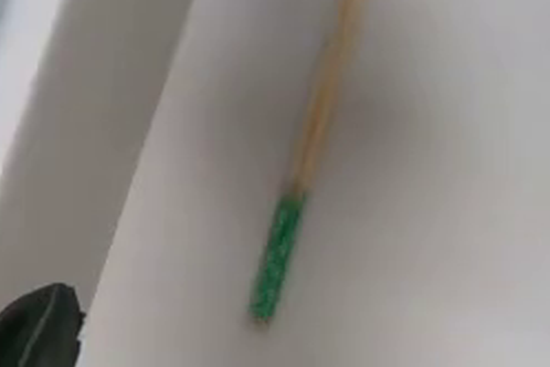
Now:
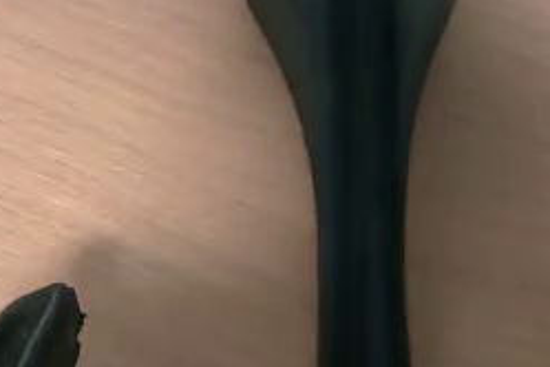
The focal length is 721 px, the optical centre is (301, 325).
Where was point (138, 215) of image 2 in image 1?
out of view
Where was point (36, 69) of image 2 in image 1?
out of view
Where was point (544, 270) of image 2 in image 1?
out of view
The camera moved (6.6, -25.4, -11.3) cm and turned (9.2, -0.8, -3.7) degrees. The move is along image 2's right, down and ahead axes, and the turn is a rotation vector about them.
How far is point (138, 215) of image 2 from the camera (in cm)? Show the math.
Same point in image 1: out of view, so can't triangulate
Depth by eye ≈ 16.2 cm
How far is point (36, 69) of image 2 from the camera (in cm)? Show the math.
Same point in image 1: out of view, so can't triangulate
Depth by eye ≈ 17.4 cm
